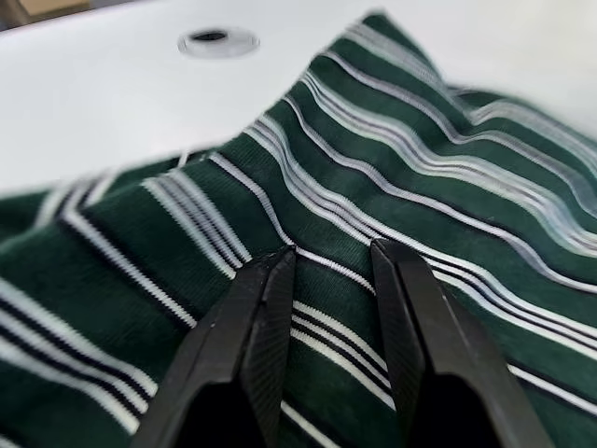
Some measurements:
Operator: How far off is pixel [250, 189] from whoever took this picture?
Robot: 9.7 centimeters
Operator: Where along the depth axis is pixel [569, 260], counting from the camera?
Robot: 10.3 centimeters
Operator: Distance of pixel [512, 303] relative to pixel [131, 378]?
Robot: 11.7 centimeters
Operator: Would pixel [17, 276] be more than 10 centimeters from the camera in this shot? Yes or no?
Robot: no
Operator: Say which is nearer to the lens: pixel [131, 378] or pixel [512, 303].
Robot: pixel [131, 378]
